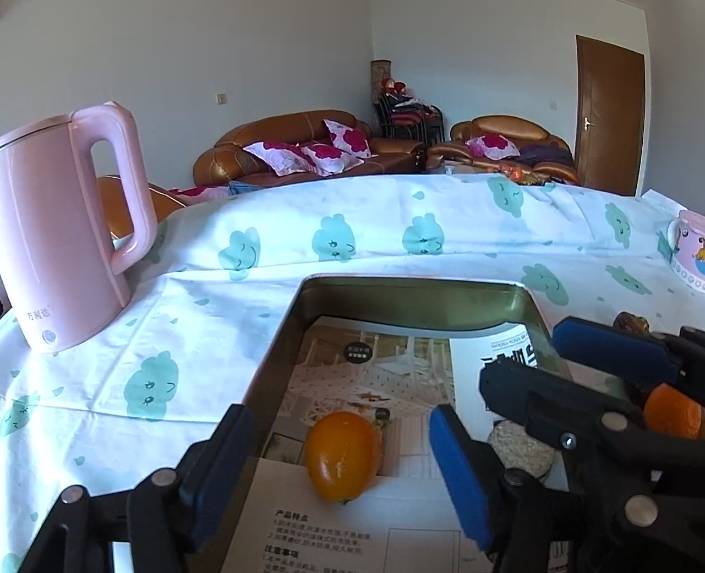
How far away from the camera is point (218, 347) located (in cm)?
22.9

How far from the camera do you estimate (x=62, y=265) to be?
0.220 meters

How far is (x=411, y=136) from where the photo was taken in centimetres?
354.7

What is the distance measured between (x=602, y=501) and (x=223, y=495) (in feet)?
0.313

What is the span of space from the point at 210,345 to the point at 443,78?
172.62 inches

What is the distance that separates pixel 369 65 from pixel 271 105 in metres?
1.899

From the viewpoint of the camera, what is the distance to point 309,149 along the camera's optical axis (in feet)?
7.820

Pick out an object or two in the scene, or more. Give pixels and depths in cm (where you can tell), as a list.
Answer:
- pink mug [699, 255]
- tin tray [406, 294]: 22.1 cm

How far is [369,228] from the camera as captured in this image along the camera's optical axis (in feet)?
1.120

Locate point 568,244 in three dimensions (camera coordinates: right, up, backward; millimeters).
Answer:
(256, 56, -338)

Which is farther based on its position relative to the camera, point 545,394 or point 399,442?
point 399,442

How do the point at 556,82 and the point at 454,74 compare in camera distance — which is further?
the point at 454,74

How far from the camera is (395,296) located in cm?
22.4

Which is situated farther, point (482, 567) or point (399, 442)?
point (399, 442)

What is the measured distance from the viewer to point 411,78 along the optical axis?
12.100 feet

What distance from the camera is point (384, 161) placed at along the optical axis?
110.07 inches

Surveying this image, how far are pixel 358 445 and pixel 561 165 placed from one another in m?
3.479

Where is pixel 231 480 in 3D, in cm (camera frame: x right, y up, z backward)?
(-3.6, -5.7, -8.4)
